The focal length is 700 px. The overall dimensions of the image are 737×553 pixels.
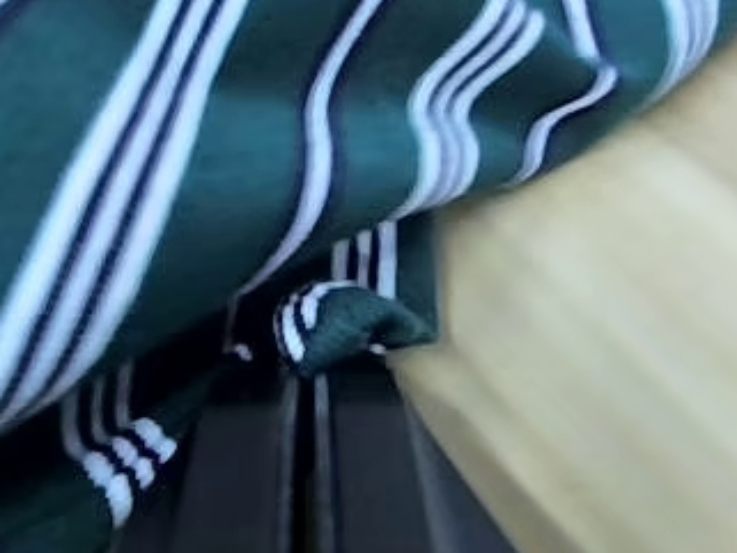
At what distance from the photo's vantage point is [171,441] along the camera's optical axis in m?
0.08

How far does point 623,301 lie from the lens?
0.10m

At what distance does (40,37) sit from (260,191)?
29 millimetres

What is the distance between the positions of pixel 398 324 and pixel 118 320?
36 millimetres

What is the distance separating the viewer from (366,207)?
0.09m

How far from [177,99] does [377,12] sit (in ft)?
0.10

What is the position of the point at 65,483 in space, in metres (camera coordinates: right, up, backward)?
(-0.036, -0.024, -0.079)

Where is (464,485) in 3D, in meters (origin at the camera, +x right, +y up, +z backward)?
(0.010, -0.021, -0.071)

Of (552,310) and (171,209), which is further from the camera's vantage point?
(552,310)

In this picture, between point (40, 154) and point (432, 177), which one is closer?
point (40, 154)

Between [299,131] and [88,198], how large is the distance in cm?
2.8

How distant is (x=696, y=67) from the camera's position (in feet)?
0.41

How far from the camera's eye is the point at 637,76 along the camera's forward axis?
0.379ft

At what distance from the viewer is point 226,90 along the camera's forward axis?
0.277 ft

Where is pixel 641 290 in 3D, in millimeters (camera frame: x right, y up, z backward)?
(39, -2, -105)

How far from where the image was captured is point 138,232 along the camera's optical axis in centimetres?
7.3

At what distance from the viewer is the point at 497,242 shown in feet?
0.35

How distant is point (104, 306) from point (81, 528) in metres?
0.03

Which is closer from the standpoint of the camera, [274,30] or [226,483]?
[226,483]

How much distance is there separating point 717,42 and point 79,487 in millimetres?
120

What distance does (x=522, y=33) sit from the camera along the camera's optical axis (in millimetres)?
104
